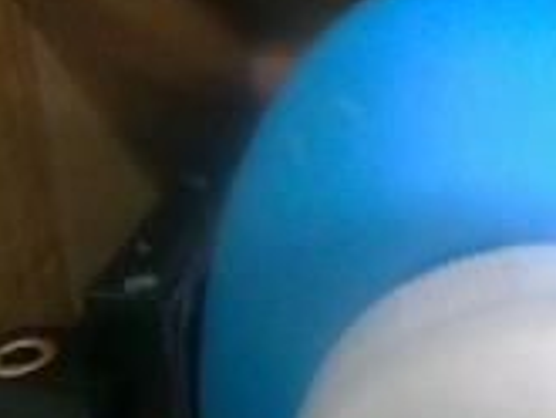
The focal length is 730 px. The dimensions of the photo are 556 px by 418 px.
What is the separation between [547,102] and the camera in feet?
0.213

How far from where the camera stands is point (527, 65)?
0.214 ft

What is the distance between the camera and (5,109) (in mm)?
73

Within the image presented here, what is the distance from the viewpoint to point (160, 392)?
7.9 centimetres

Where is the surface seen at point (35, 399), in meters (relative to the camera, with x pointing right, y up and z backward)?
(-0.021, -0.017, -0.069)

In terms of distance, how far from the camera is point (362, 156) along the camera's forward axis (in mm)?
69

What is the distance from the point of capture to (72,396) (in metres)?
0.070

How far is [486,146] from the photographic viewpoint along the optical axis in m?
0.066

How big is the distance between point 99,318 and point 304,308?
0.021m

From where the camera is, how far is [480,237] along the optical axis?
0.222 ft

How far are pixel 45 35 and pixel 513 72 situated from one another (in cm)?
4.9

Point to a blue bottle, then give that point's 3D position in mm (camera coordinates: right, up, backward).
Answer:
(510, 217), at (22, -1, -67)

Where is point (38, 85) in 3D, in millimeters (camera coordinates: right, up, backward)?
(-24, 13, -79)

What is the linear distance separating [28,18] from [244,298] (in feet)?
0.117
